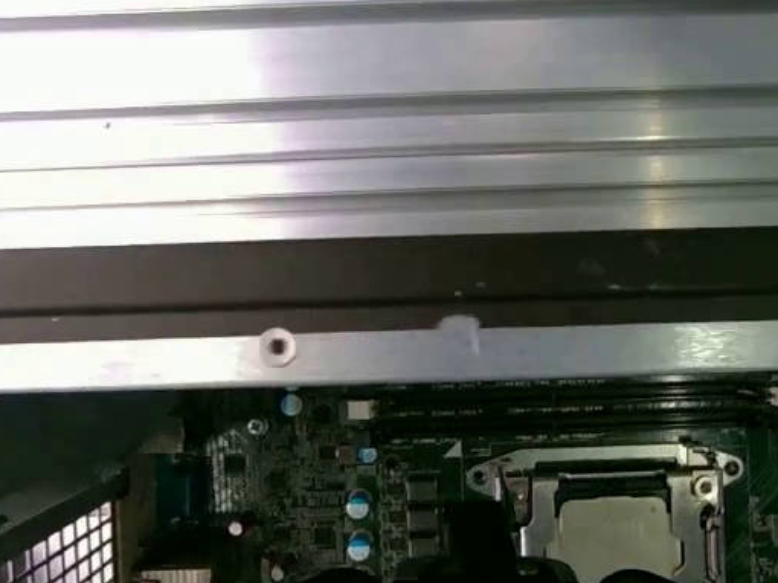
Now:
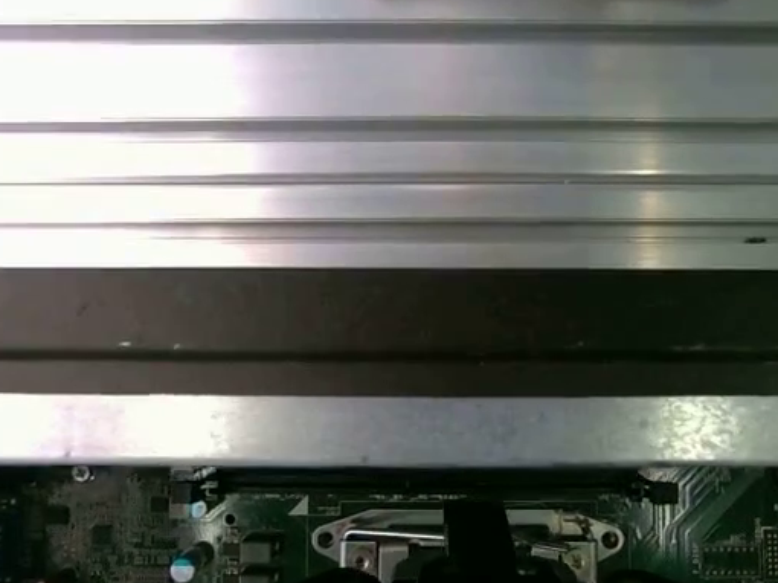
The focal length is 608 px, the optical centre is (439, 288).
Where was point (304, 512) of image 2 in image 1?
[458, 454]
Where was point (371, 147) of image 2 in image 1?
[487, 119]
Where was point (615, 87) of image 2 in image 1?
[714, 56]
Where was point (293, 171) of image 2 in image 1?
[416, 144]
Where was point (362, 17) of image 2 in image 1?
out of view
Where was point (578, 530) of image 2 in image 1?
[705, 460]
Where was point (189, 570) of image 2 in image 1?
[364, 507]
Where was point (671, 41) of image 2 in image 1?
[766, 10]
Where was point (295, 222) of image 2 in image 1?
[418, 192]
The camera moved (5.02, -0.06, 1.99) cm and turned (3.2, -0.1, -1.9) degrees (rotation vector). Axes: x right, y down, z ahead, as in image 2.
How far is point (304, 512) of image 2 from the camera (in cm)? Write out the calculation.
Match in image 1: (458, 454)
Lens distortion: small
Without the rotation = (458, 454) rotated by (-3.2, 0.1, 1.9) degrees = (453, 492)
Shift in x = 453 - 304 = 149 px
Pixels from centre = 453 - 439 = 14 px
Depth = (focal length * move right - pixels from centre * move ahead) / shift = (608 * 5.02 - 14 * 1.99) / 149 = (3052.16 - 27.86) / 149 = 3024.3 / 149 = 20.3 cm
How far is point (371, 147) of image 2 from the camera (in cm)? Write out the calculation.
Match in image 1: (487, 119)
Lens distortion: small
Without the rotation = (487, 119) rotated by (-3.2, 0.1, 1.9) degrees = (492, 157)
Shift in x = 492 - 371 = 121 px
Pixels from centre = 492 - 439 = 53 px
Depth = (focal length * move right - pixels from centre * move ahead) / shift = (608 * 5.02 - 53 * 1.99) / 121 = (3052.16 - 105.47) / 121 = 2946.69 / 121 = 24.4 cm
